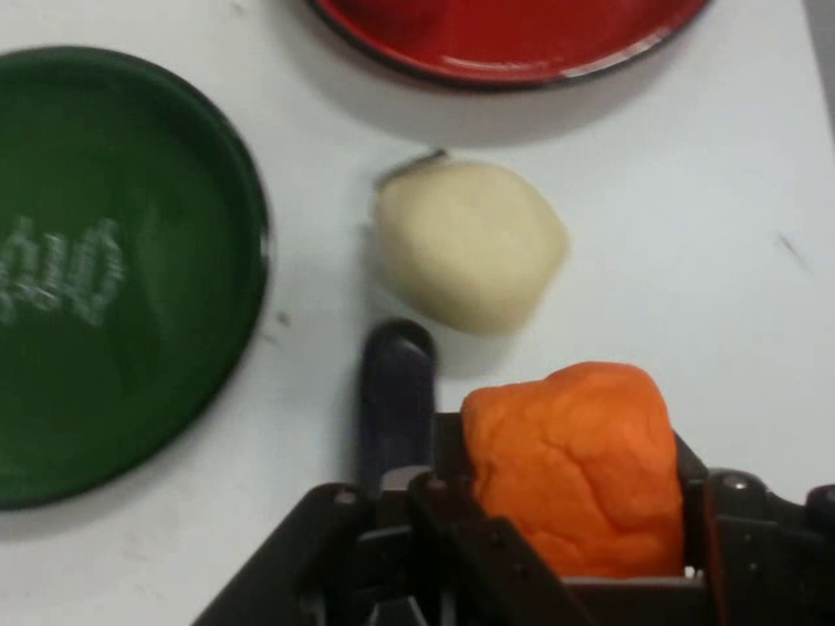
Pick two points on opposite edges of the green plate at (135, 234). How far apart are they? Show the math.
Actual size: about 19.3 cm
Edges: (134, 59), (134, 464)
Size in the image = 464 - 59 = 405 px
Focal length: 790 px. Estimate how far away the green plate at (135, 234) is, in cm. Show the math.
Depth = focal length * actual size / size in the image = 790 * 19.3 / 405 = 37.6 cm
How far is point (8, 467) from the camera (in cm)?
35.9
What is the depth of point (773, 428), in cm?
35.6
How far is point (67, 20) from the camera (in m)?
0.426
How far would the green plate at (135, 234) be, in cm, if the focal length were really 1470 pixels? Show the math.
Depth = focal length * actual size / size in the image = 1470 * 19.3 / 405 = 70.1 cm
